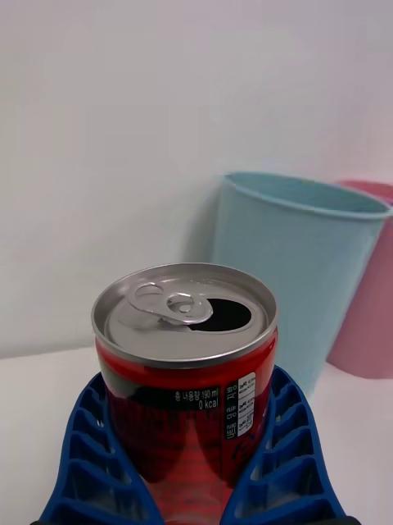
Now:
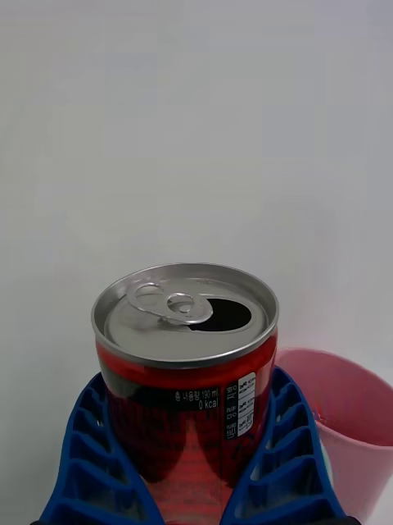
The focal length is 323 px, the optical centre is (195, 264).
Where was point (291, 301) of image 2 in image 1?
[365, 123]
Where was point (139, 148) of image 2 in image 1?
out of view
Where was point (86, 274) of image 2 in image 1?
[188, 42]
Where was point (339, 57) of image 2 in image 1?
out of view
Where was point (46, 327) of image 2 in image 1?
[158, 87]
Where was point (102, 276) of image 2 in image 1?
[200, 47]
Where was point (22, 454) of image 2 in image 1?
[138, 205]
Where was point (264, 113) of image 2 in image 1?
out of view
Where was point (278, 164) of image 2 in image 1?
out of view
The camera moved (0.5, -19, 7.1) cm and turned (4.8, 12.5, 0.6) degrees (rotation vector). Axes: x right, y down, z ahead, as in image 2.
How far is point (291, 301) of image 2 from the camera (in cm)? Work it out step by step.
Match in image 1: (365, 123)
Lens distortion: small
Without the rotation = (365, 123) rotated by (-4.8, -12.5, -0.6) degrees = (278, 163)
Parallax in y = 163 - 301 = -138 px
Pixels from centre = 163 - 264 = -101 px
Depth = (focal length * move down - pixels from centre * move ahead) / parallax = (323 * (-19) - (-101) * 7.1) / (-138) = (-6137 - (-717.1)) / (-138) = -5419.9 / (-138) = 39.3 cm
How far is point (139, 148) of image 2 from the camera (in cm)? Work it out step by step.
Match in image 1: out of view, so can't triangulate
Depth ≈ 23.9 cm
